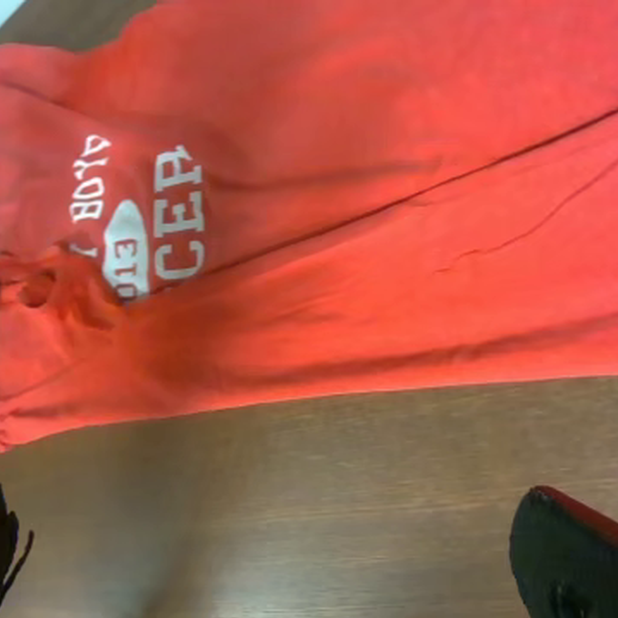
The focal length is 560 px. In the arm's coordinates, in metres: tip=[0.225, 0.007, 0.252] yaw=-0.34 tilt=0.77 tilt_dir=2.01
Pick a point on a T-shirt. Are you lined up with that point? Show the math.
T-shirt: at (338, 197)
Where the gripper would land if it went straight down: (528, 405)
Error right in the picture ≈ -0.115 m
Error up in the picture ≈ 0.136 m
Picture right, in the arm's axes = (cos(yaw), sin(yaw)) = (cos(-0.34), sin(-0.34)) = (0.943, -0.333)
Picture up, in the arm's axes = (-sin(yaw), cos(yaw)) = (0.333, 0.943)
Move = error right × picture right + error up × picture up = -0.115 × (0.943, -0.333) + 0.136 × (0.333, 0.943) = (-0.063, 0.167) m
New position = tip + move = (0.225, 0.007) + (-0.063, 0.167) = (0.162, 0.174) m
Length of the move = √((-0.063)² + 0.167²) = 0.178 m
Lined up (within 0.02 m)? 0.178 ≥ 0.02, so no
